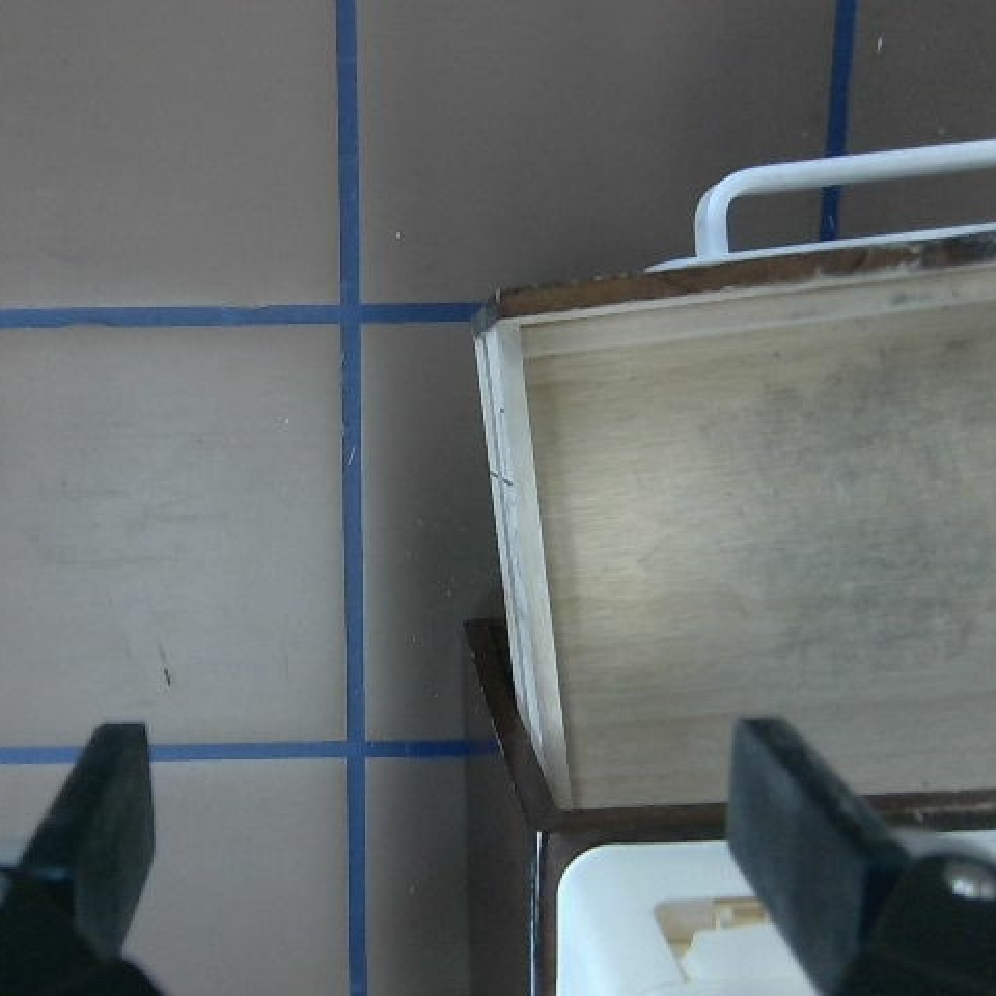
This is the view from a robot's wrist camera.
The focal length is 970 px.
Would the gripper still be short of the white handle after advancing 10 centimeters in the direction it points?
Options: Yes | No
Yes
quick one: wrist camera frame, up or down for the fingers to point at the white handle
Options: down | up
up
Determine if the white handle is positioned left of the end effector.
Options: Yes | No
No
